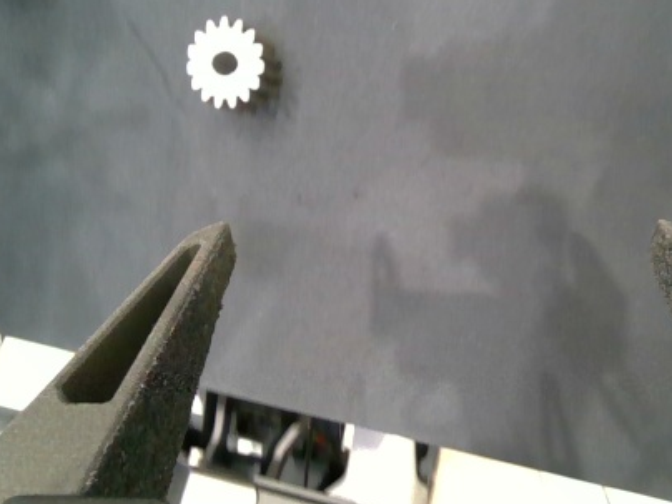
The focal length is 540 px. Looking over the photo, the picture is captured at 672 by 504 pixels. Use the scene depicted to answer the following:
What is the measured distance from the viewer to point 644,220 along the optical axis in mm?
249

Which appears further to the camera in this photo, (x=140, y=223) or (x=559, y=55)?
(x=140, y=223)

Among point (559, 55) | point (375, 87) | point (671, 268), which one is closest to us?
point (671, 268)

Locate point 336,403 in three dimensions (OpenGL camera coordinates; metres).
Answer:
(0.001, -0.086, -0.307)

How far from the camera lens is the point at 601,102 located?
9.82 inches

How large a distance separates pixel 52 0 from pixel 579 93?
0.980 ft

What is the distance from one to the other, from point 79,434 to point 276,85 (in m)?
0.25

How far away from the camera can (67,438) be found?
2.93 inches

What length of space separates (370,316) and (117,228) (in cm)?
16.1

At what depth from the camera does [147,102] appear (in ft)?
1.05

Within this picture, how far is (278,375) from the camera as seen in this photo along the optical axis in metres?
0.32

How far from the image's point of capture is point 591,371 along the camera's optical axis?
0.865 ft

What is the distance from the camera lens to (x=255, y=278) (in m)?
0.31

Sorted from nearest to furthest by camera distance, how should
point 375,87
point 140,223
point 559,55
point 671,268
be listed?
point 671,268
point 559,55
point 375,87
point 140,223

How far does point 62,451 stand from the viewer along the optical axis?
0.07 metres

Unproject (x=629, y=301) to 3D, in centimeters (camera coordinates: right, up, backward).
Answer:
(14.6, -2.5, -25.5)

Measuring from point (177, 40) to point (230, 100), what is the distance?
0.06 m

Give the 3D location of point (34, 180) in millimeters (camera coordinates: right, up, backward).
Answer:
(-182, 43, -348)

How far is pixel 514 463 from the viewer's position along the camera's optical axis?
0.920 ft

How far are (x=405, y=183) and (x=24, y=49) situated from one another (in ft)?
0.79

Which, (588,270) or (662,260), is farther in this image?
(588,270)

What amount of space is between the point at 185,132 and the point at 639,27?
9.48 inches

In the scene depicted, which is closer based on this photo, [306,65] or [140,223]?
[306,65]
